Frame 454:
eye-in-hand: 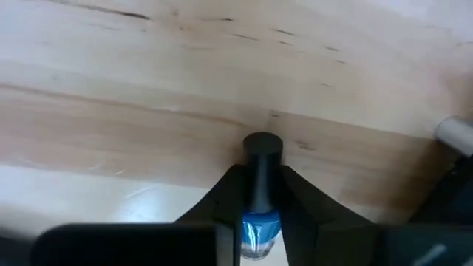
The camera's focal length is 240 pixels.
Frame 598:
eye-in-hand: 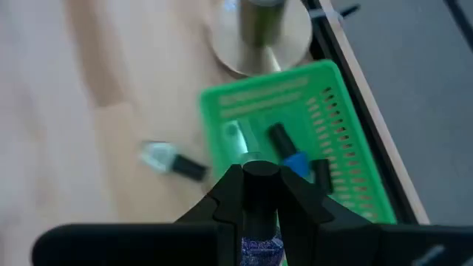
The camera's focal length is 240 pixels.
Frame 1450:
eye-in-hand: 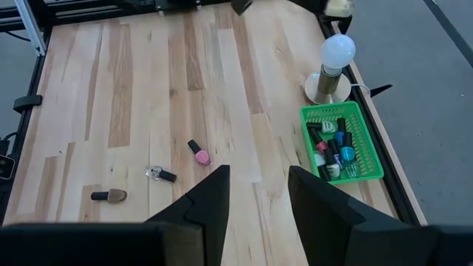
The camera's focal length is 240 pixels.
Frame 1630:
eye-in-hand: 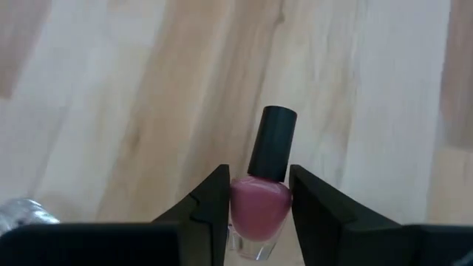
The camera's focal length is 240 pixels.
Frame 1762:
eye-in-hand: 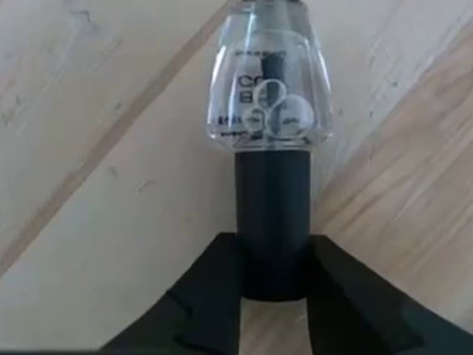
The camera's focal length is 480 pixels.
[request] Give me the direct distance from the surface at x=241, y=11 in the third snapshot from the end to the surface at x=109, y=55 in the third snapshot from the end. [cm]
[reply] 45.4 cm
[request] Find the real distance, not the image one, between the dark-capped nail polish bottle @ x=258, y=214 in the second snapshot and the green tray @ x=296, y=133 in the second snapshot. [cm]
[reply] Just about 15.5 cm.
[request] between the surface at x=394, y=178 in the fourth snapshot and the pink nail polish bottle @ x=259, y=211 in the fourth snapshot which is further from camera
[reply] The surface at x=394, y=178 in the fourth snapshot is farther.
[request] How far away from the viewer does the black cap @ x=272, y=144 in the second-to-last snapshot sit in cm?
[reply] About 9.6 cm.
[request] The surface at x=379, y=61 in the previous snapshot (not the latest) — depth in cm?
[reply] Close to 14.2 cm.
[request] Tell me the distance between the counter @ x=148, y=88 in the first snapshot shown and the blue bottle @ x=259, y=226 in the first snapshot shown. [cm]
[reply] approx 6.9 cm
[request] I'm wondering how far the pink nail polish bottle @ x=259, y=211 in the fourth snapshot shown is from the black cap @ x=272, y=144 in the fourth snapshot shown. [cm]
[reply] That's roughly 2.6 cm.
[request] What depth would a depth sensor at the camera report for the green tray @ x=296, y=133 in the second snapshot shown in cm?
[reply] About 23.6 cm from the camera.
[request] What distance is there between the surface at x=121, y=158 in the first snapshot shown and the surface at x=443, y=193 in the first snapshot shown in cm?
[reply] About 14.1 cm, straight-line.
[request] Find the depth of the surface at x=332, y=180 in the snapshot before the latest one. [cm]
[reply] Close to 13.1 cm.
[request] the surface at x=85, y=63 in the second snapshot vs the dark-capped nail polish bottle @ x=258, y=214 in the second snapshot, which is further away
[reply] The surface at x=85, y=63 in the second snapshot.
